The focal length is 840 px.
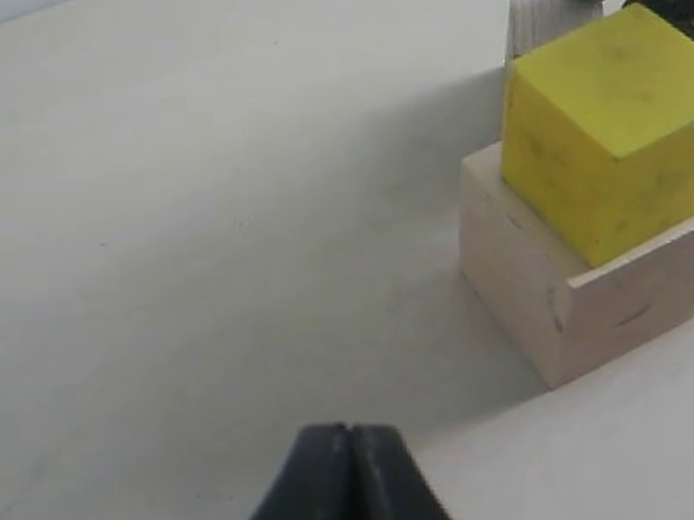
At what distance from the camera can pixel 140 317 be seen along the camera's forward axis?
0.426m

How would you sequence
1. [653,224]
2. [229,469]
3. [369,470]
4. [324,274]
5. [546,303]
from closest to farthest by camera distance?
[369,470], [653,224], [546,303], [229,469], [324,274]

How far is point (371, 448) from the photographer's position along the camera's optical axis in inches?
4.21

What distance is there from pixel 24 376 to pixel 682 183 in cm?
30.7

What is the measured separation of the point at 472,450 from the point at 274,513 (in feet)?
0.948

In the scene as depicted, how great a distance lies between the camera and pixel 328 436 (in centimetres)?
11.1

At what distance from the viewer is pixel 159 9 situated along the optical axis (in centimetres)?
58.1

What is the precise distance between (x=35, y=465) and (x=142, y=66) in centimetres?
27.1

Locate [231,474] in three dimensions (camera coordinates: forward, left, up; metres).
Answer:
(0.371, 0.050, -0.094)

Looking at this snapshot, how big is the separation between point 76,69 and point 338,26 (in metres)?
0.171

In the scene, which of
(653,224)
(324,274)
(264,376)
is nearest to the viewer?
(653,224)

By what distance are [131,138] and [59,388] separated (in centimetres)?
16.7

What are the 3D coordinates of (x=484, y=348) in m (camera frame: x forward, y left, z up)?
(0.397, -0.065, -0.042)

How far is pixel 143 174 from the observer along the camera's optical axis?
19.17 inches

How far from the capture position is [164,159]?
493mm

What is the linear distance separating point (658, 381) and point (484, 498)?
0.097 meters

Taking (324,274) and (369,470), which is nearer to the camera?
(369,470)

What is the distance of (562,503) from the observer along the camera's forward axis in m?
0.349

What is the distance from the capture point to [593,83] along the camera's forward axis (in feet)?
0.967

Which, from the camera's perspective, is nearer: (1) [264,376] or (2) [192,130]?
(1) [264,376]

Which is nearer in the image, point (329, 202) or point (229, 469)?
point (229, 469)

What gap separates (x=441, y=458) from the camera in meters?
0.366

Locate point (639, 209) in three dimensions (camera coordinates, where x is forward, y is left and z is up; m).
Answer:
(0.306, -0.105, 0.018)
